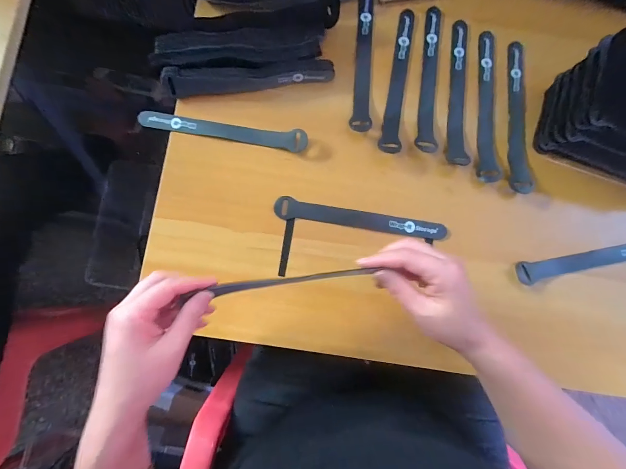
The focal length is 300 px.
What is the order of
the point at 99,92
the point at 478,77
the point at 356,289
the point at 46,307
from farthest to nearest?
the point at 99,92
the point at 46,307
the point at 478,77
the point at 356,289

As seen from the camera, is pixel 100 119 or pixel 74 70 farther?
pixel 100 119

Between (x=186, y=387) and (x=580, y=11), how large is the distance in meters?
0.969

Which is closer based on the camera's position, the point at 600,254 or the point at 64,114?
the point at 600,254

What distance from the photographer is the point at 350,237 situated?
1.148ft

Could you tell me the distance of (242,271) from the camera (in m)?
0.339

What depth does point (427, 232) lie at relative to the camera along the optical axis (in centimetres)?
35.3

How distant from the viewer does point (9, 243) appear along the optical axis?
1.778 feet

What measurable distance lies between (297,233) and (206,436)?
0.256 m

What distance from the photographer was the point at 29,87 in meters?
0.562

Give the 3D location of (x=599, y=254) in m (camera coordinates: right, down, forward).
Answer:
(0.344, 0.025, 0.364)

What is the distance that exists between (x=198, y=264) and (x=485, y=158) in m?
0.360

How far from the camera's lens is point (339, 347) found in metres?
0.337

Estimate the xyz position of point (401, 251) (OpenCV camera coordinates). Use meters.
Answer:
(0.075, 0.014, 0.256)

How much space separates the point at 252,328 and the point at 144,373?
0.376ft

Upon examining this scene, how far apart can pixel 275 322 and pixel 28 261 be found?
21.79 inches

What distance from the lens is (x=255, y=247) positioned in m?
0.346

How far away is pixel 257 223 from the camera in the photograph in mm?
350

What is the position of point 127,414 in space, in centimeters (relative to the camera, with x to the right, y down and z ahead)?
(-13.8, 13.4, 22.6)

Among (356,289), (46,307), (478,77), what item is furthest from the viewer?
(46,307)

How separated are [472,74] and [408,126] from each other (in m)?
0.115

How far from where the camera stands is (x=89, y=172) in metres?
0.692

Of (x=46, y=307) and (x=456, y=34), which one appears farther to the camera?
(x=46, y=307)
